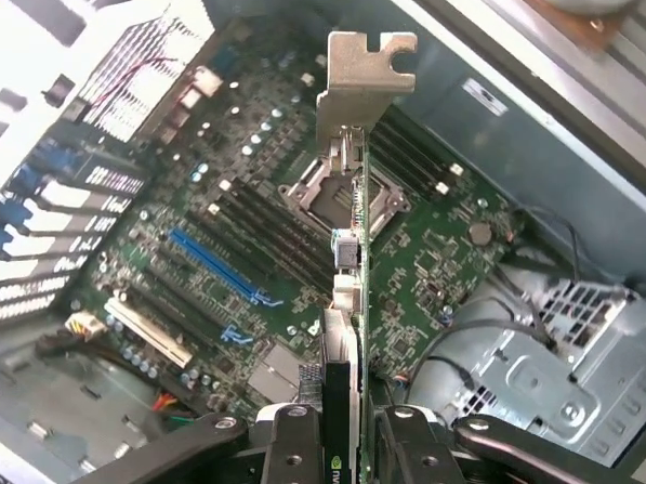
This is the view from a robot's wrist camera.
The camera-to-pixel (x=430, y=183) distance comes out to 38 cm.
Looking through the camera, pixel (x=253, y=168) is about 38 cm away.
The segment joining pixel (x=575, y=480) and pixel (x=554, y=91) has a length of 21 cm.
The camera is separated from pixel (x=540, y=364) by 30 cm.
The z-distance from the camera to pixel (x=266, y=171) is 37 cm.
